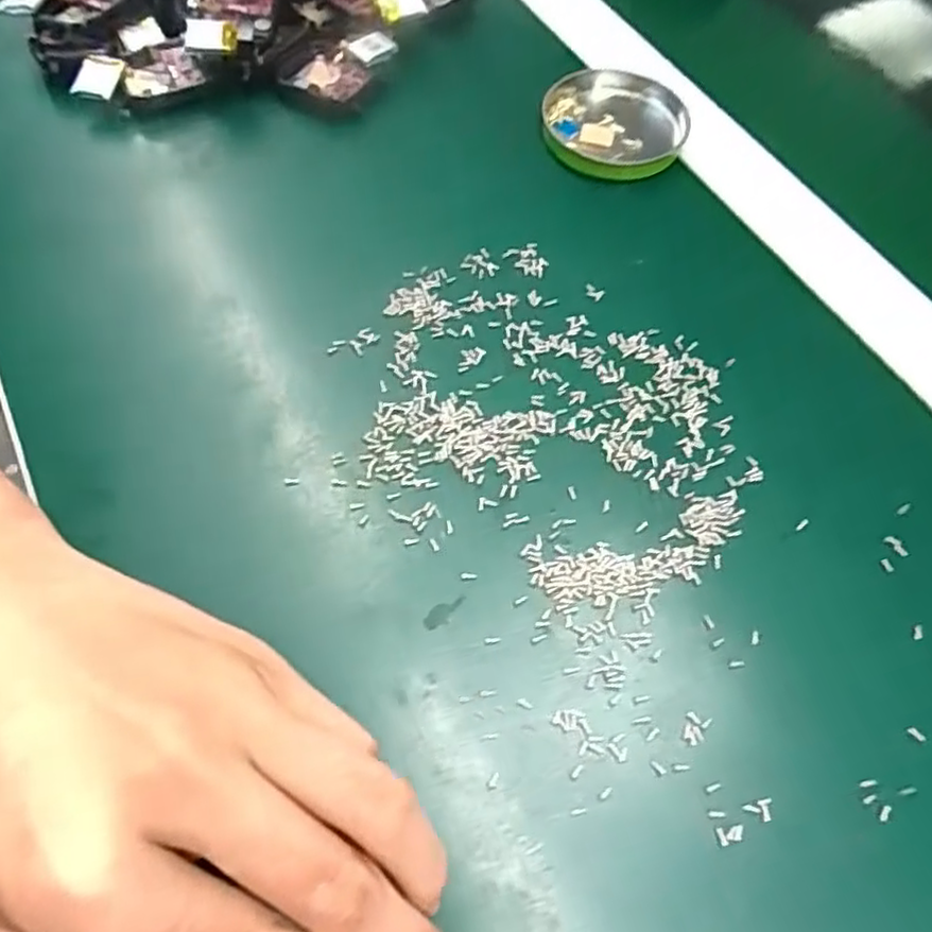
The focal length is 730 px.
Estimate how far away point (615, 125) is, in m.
0.332
